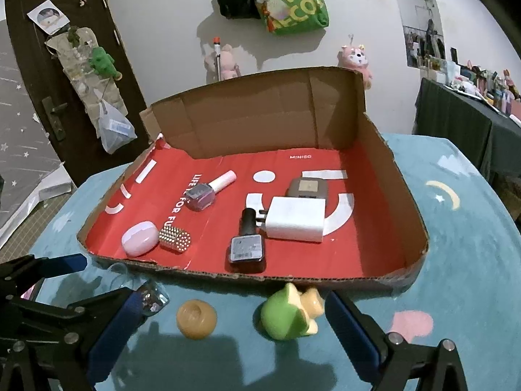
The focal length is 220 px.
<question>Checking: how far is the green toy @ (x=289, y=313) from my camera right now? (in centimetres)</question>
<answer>14.1 cm.</answer>
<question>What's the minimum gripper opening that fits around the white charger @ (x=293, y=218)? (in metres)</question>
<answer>0.058 m.</answer>
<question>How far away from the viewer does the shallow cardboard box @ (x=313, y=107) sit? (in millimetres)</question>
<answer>286 mm.</answer>
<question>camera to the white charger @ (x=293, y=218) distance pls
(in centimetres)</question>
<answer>21.1 cm.</answer>
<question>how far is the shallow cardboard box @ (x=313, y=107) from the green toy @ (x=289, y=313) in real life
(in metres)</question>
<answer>0.294 m.</answer>
